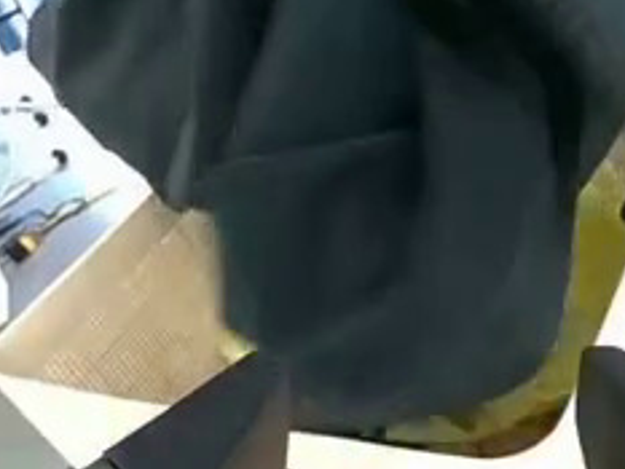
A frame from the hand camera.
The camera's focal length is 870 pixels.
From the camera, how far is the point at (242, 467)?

It's roughly 0.076 m from the lens.

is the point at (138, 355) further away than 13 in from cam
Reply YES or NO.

YES

